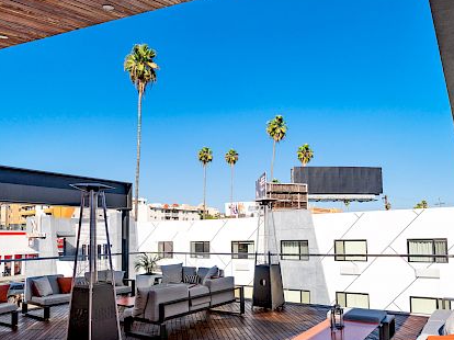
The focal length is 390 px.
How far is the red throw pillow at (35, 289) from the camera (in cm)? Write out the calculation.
Opposite edges: (34, 280), (37, 297)
Actual span ≈ 31.9 cm
Span in pixels = √((37 - 34)² + (297 - 280)²) = 17 px
Depth = focal length × actual span / span in pixels = 390 × 31.9 / 17 = 731.8 cm
